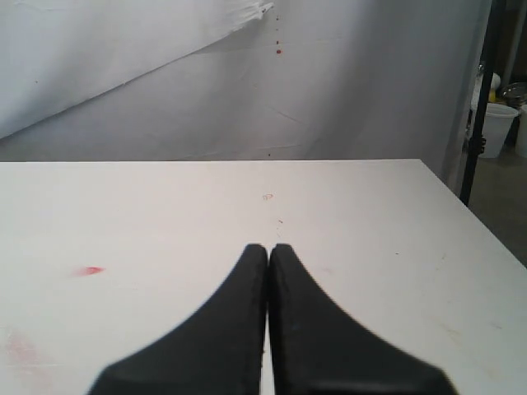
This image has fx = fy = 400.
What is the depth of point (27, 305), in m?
0.393
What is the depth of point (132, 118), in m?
0.948
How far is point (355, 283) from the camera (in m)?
0.428
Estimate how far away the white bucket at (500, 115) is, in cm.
272.5
